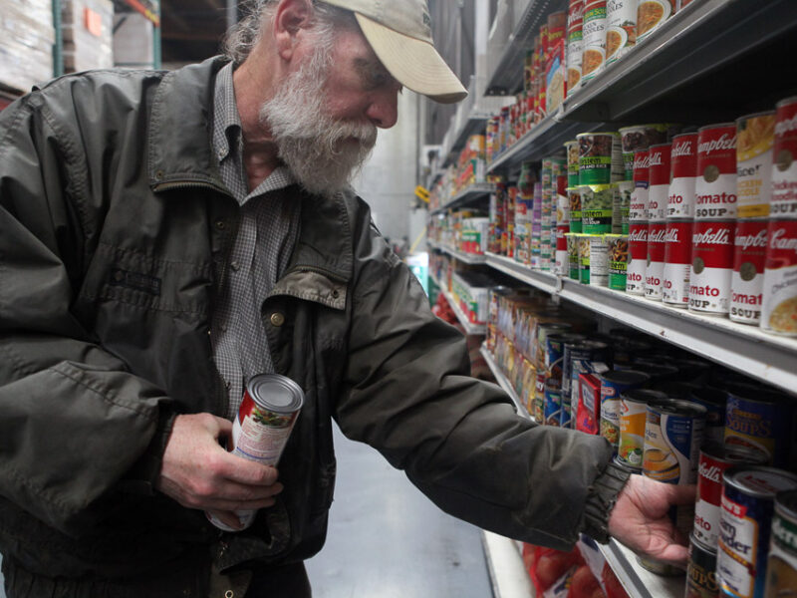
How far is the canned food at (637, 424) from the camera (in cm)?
120.1
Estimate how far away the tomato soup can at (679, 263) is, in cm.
95.4
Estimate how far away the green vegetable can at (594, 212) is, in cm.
135.8
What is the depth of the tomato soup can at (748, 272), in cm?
77.5
